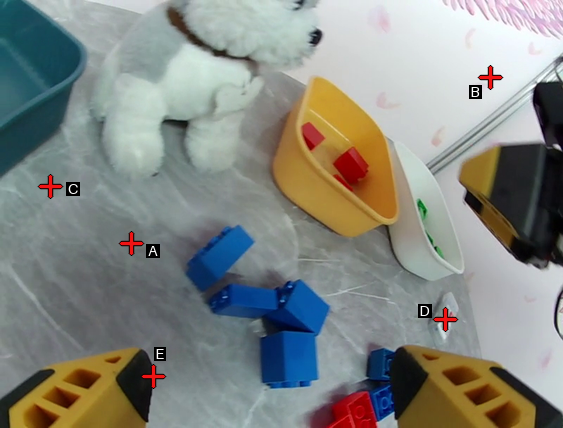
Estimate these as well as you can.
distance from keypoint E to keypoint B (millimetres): 807
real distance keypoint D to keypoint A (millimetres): 451
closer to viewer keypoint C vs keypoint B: keypoint C
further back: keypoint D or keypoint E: keypoint D
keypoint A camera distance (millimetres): 199
